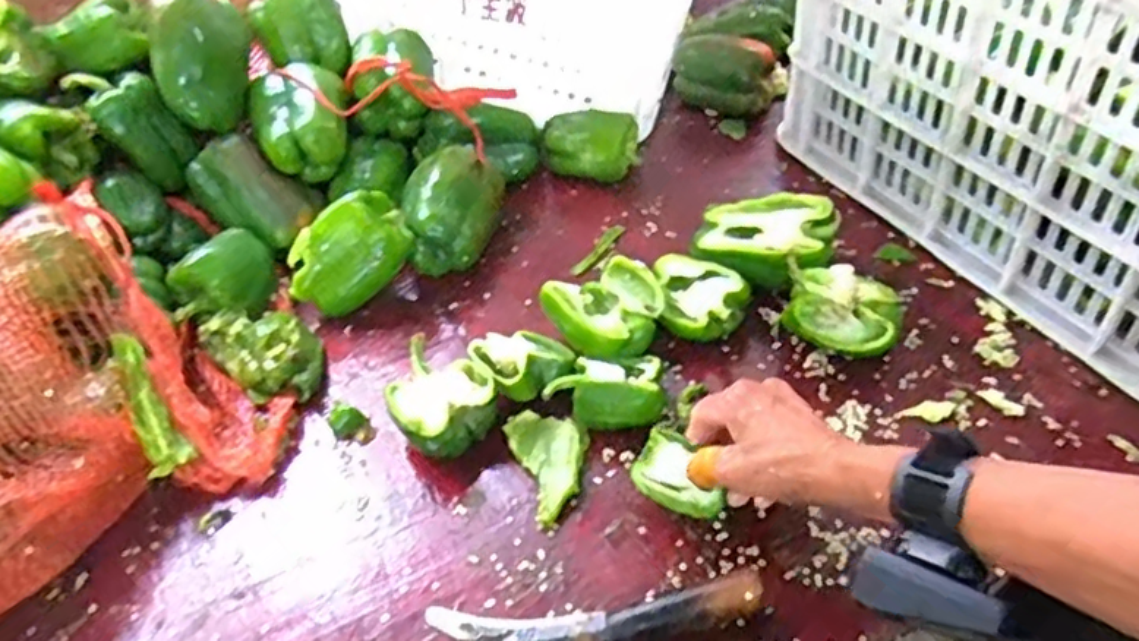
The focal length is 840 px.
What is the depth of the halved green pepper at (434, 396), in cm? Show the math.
Edges: (388, 384), (485, 436)
Real size ~ 8.3 cm
Size in the image = sqrt((485 - 388)**2 + (436 - 384)**2) = 110 px
Distance = focal length * real size / size in the image = 840 * 8.3 / 110 = 63.4 cm
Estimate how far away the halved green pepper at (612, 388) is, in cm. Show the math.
Edges: (542, 394), (665, 392)
Real size ~ 9.2 cm
Size in the image = sqrt((665 - 542)**2 + (394 - 392)**2) = 123 px
Distance = focal length * real size / size in the image = 840 * 9.2 / 123 = 62.8 cm
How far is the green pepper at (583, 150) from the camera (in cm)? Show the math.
Edges: (540, 146), (639, 146)
Real size ~ 10.0 cm
Size in the image = 639 - 540 = 99 px
Distance = focal length * real size / size in the image = 840 * 10.0 / 99 = 84.8 cm
